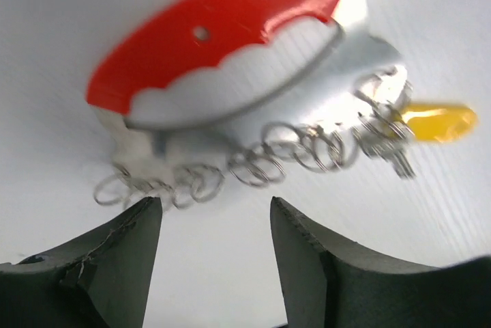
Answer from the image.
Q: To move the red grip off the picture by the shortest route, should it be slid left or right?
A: left
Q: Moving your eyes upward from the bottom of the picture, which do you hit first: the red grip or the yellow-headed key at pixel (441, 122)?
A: the yellow-headed key
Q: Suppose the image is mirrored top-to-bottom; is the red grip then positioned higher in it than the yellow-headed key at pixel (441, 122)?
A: no
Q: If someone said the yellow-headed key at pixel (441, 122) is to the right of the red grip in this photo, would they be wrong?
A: no
